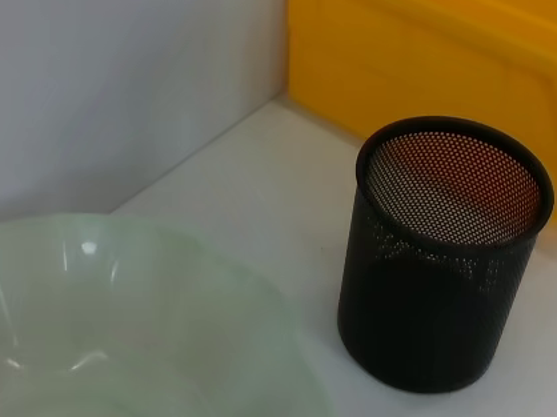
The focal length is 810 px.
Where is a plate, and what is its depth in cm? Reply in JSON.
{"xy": [53, 275], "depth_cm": 37.5}
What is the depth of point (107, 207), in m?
0.46
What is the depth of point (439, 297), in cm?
34.0
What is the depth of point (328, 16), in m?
0.48
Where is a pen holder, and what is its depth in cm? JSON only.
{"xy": [441, 261], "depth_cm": 32.4}
